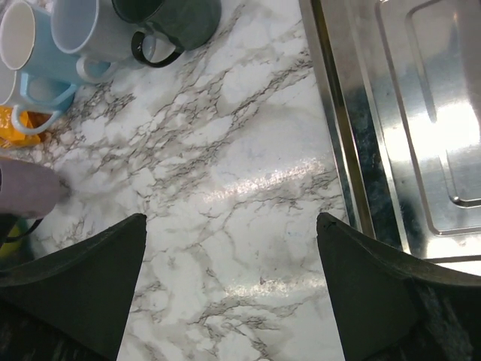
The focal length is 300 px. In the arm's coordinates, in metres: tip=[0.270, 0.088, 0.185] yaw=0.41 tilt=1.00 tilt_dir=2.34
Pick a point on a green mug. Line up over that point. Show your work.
Green mug: at (188, 22)
Spot straight below the gripper: (317, 206)
Offset right in the picture ≈ -0.120 m
Offset up in the picture ≈ 0.198 m
Picture right, in the arm's axes = (cos(yaw), sin(yaw)) = (cos(0.41), sin(0.41)) = (0.917, 0.399)
Picture up, in the arm's axes = (-sin(yaw), cos(yaw)) = (-0.399, 0.917)
Move = offset right × picture right + offset up × picture up = -0.120 × (0.917, 0.399) + 0.198 × (-0.399, 0.917) = (-0.189, 0.134) m
Target = tip + move = (0.270, 0.088) + (-0.189, 0.134) = (0.081, 0.222) m
Length of the move = √((-0.189)² + 0.134²) = 0.232 m
Lined up already (within 0.02 m)? 0.232 ≥ 0.02, so no
